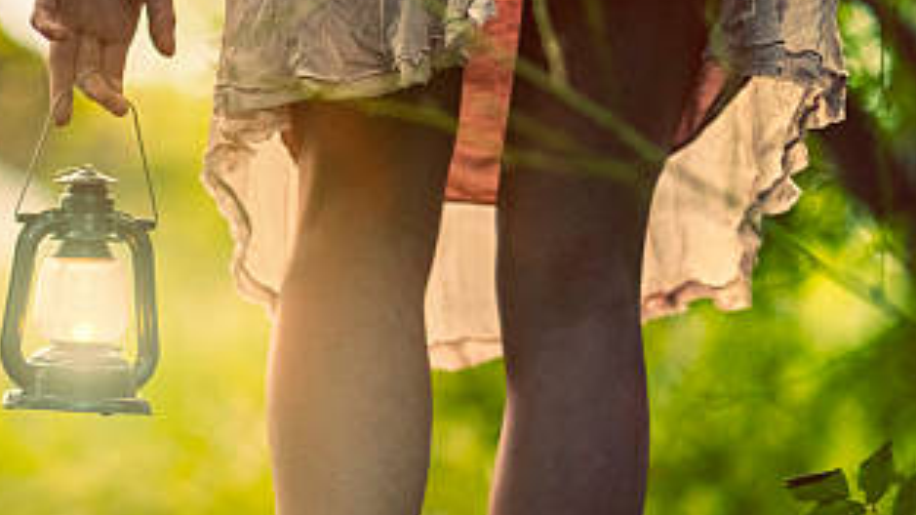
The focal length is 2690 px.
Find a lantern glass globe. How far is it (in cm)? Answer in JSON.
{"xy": [83, 302], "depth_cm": 173.3}
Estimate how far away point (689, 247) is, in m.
1.736
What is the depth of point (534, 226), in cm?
148.6
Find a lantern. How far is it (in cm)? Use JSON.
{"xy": [80, 299], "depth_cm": 173.1}
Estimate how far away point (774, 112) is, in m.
1.618
